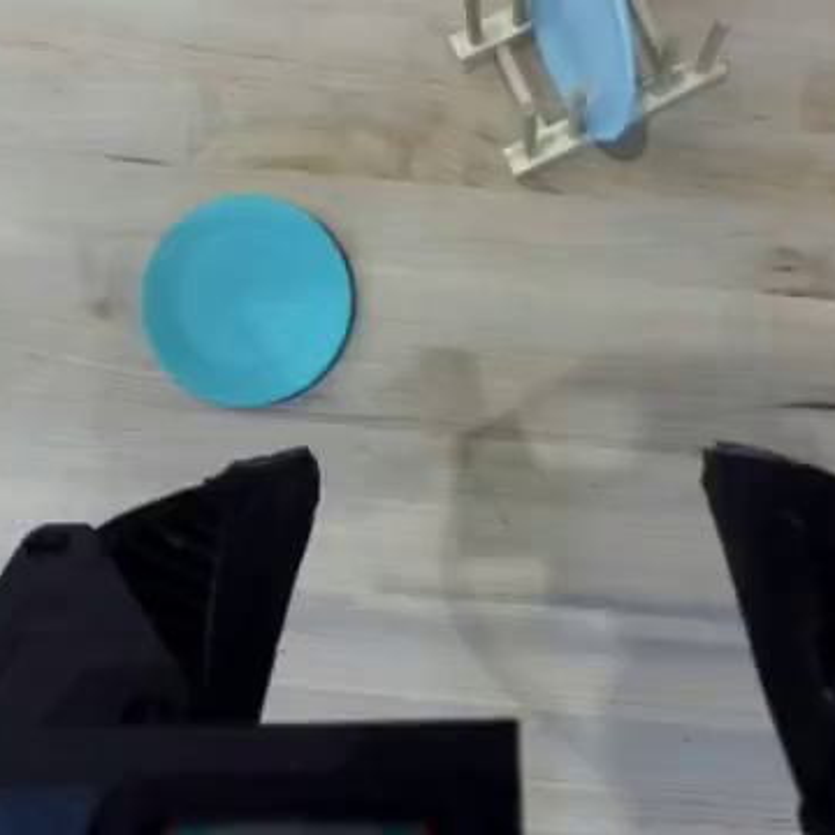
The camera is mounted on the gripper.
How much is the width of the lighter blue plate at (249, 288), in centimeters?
Maybe 11.6 cm.
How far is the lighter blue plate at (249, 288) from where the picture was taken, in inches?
Depth: 18.2 in.
